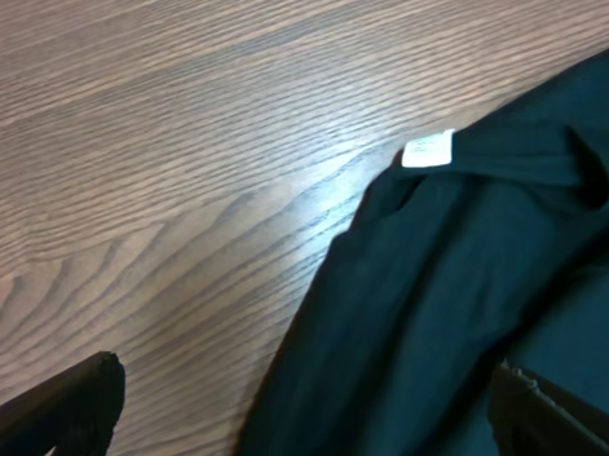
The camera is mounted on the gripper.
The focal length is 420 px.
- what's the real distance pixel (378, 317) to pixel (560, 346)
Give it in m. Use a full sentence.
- As the crow flies, pixel (378, 317) to pixel (560, 346) is 0.110 m.
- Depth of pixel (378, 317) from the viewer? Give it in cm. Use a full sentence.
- In this image, the depth of pixel (378, 317) is roughly 24.8 cm.
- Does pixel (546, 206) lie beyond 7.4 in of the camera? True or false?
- true
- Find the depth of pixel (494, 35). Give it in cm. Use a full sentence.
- Along the camera's viewing axis, pixel (494, 35) is 27.3 cm out.
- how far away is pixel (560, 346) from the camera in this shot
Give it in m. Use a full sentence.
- The estimated depth of pixel (560, 346) from the camera is 0.245 m.
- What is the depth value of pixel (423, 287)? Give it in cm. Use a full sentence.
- Pixel (423, 287) lies at roughly 24.6 cm from the camera.
